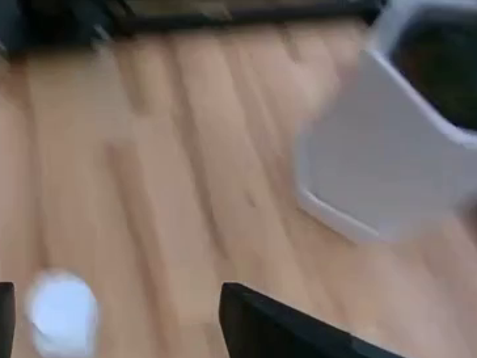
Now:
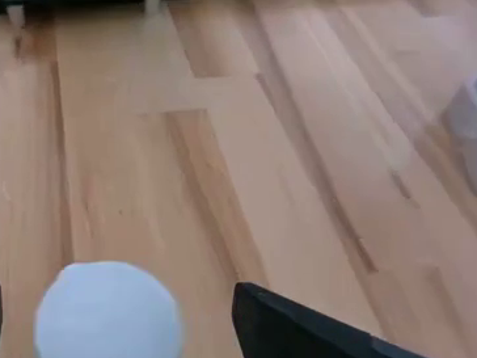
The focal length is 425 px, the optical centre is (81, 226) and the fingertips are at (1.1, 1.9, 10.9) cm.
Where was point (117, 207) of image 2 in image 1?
[74, 218]
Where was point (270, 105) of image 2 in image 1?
[178, 137]
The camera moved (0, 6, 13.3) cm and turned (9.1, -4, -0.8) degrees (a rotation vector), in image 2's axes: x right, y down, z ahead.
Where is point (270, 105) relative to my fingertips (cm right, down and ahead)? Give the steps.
Same point in image 1: (178, 137)
Lens distortion: small
Without the rotation = (178, 137) rotated by (-9.1, 4, 0.8) degrees = (208, 206)
Shift in y = 206 - 105 = 101 px
Pixels from centre = 206 - 226 = -20 px
Depth = (focal length * move down - pixels from centre * move ahead) / shift = (425 * 6 - (-20) * 13.3) / 101 = (2550 - (-266)) / 101 = 2816 / 101 = 27.9 cm
Right of the camera ~ 12.6 cm
Down from the camera ~ -8.0 cm
From the fingertips = (right, down, depth) - fingertips = (12.6, -8.0, 27.9) - (1.1, 1.9, 10.9) = (11.5, -9.9, 17.0) cm
Between the fingers? no
